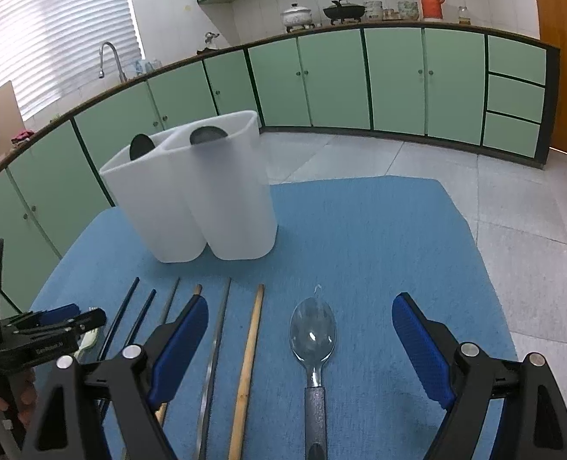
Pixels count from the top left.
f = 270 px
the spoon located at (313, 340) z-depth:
0.16 metres.
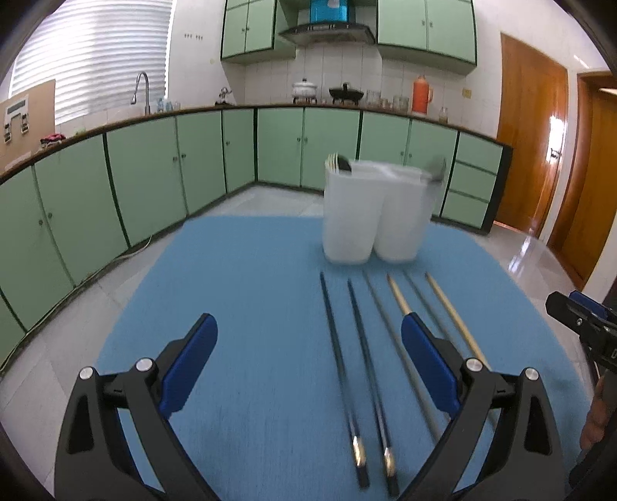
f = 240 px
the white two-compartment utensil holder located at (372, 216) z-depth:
0.28 metres.
